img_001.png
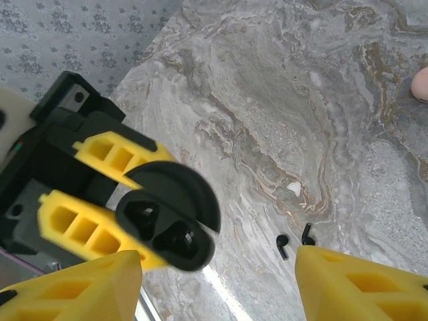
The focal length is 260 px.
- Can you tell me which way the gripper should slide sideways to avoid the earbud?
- Left
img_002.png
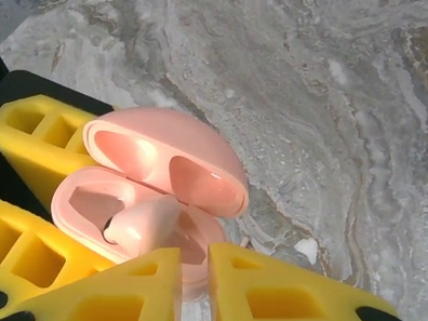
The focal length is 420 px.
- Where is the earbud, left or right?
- Left
